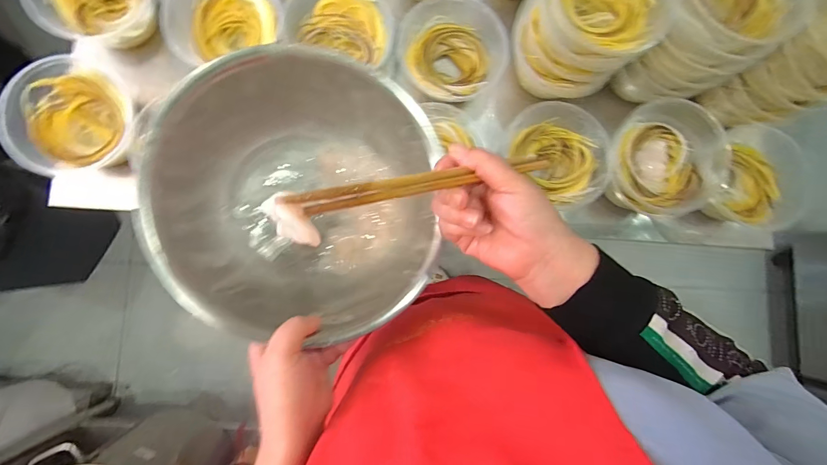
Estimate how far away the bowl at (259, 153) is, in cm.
40.1
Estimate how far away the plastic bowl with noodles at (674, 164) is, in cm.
58.1
